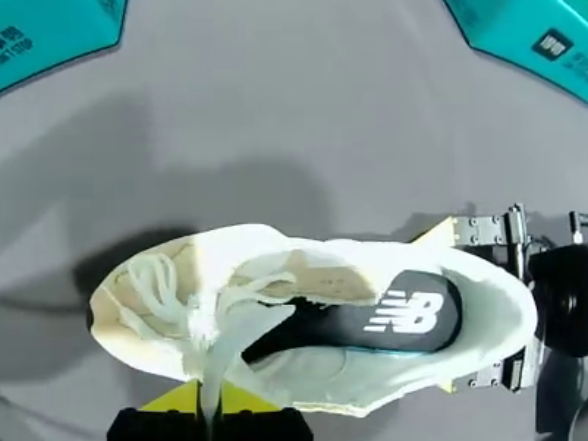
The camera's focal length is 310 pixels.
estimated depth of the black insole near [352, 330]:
194 millimetres.
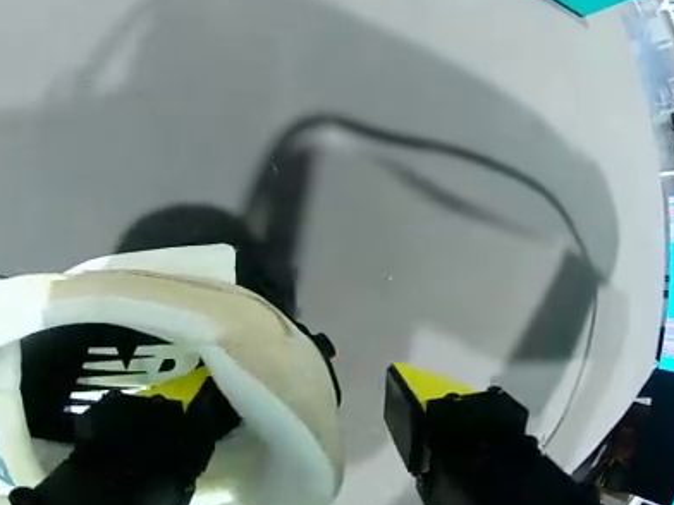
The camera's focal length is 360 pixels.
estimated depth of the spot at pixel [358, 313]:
201 millimetres.
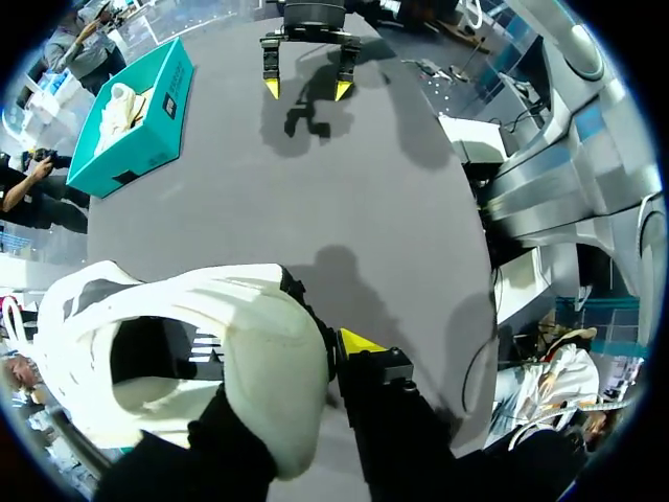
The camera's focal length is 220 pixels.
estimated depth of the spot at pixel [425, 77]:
1341 millimetres.
